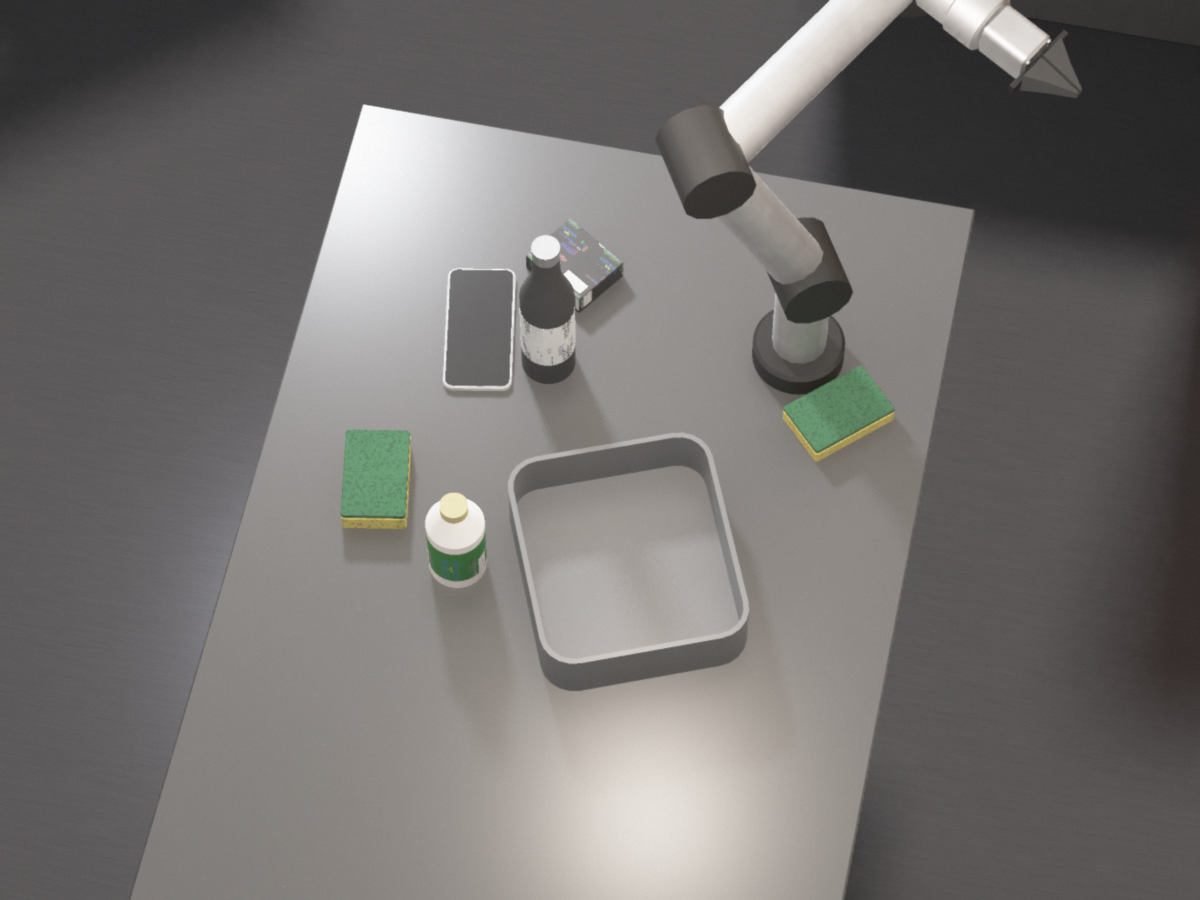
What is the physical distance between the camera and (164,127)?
5253 mm

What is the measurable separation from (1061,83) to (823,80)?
0.254 meters

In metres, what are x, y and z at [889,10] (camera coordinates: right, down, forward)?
(0.300, -0.455, 3.835)

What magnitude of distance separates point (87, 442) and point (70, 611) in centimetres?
25.7

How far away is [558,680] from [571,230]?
558 mm

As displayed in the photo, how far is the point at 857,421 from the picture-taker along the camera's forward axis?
4.040 m

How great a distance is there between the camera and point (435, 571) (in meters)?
3.955

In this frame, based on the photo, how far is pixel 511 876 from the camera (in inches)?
149.61

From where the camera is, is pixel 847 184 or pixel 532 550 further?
pixel 847 184

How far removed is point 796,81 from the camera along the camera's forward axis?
12.308 feet

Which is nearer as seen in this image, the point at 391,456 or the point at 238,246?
the point at 391,456

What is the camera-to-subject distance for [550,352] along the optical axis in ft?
13.239

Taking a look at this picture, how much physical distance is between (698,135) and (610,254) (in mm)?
480

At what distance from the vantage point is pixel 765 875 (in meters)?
3.800

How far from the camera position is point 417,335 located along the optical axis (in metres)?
4.125

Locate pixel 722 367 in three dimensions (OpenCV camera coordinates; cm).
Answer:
(13.6, -9.1, 410.4)
